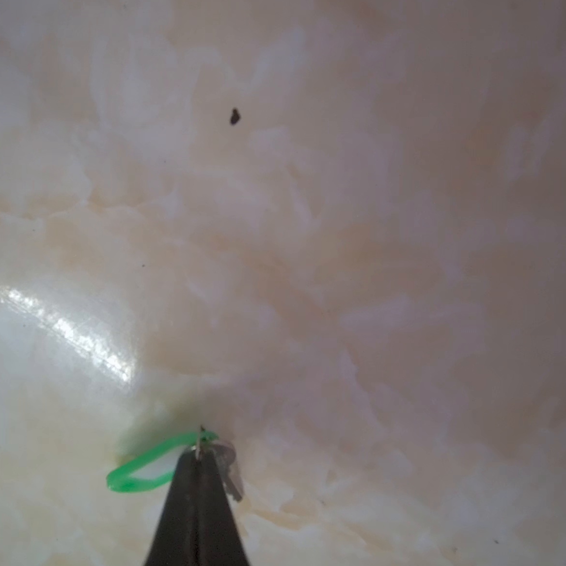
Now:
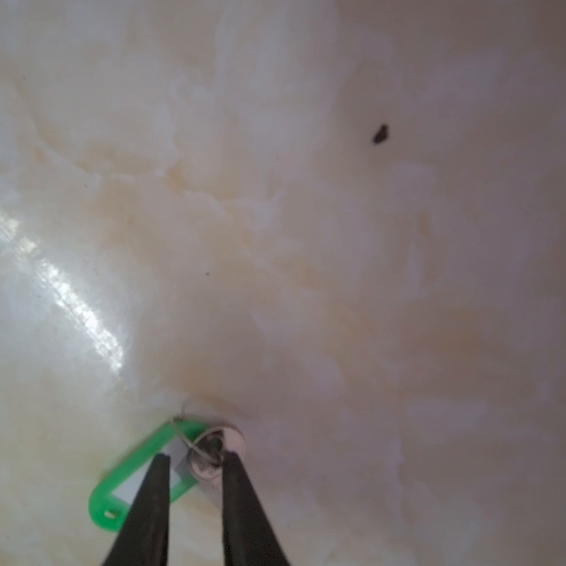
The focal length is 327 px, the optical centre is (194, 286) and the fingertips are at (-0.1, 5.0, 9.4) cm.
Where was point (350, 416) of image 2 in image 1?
[297, 344]
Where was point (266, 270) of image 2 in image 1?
[186, 247]
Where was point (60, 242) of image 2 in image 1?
[28, 279]
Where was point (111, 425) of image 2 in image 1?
[110, 412]
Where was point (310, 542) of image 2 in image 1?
[307, 468]
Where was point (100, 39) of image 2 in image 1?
[12, 122]
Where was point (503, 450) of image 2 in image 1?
[439, 332]
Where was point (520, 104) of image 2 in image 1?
[329, 58]
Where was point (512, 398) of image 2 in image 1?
[426, 284]
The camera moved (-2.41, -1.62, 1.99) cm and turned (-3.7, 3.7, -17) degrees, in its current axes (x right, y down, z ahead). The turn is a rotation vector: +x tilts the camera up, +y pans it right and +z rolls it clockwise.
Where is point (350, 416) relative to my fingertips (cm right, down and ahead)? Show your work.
Match in image 1: (297, 344)
Lens distortion: small
Corrected for the turn = (297, 344) rotated by (3.7, -3.7, 17) degrees = (256, 346)
Disparity in x = 256 - 350 = -94 px
Pixels from centre = 256 - 194 = 62 px
Depth = (focal length * move right - pixels from centre * move ahead) / disparity = (327 * (-2.41) - 62 * 1.99) / (-94) = (-788.07 - 123.38) / (-94) = -911.45 / (-94) = 9.7 cm
Right of the camera ~ 4.6 cm
Down from the camera ~ 3.6 cm
Offset = (right, down, depth) - fingertips = (4.6, 3.6, 9.7) - (-0.1, 5.0, 9.4) = (4.7, -1.4, 0.3) cm
Between the fingers? maybe
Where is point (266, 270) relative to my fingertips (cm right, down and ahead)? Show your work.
Match in image 1: (186, 247)
Lens distortion: small
Corrected for the turn = (186, 247) rotated by (3.7, -3.7, 17) degrees = (180, 222)
Disparity in x = 180 - 266 = -86 px
Pixels from centre = 180 - 194 = -14 px
Depth = (focal length * move right - pixels from centre * move ahead) / disparity = (327 * (-2.41) - (-14) * 1.99) / (-86) = (-788.07 - (-27.86)) / (-86) = -760.21 / (-86) = 8.8 cm
Right of the camera = (x - centre x) * depth / focal length = (266 - 194) * 8.8 / 327 = 1.9 cm
Down from the camera = (y - centre y) * depth / focal length = (270 - 286) * 8.8 / 327 = -0.4 cm
Offset = (right, down, depth) - fingertips = (1.9, -0.4, 8.8) - (-0.1, 5.0, 9.4) = (2.0, -5.4, -0.6) cm
Between the fingers? no
